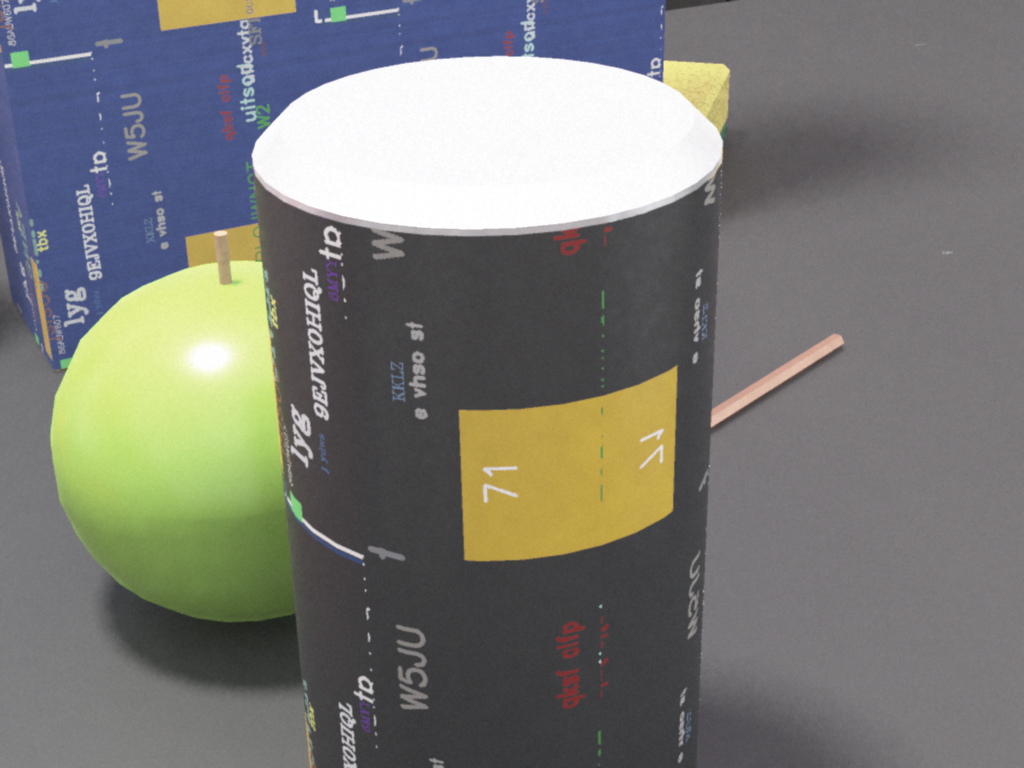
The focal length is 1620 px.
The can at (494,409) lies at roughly 211 mm from the camera.
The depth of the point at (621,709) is 241 mm.
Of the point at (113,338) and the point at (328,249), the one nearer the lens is the point at (328,249).
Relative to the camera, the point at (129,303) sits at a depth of 312 mm.
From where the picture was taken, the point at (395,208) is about 202 mm away.
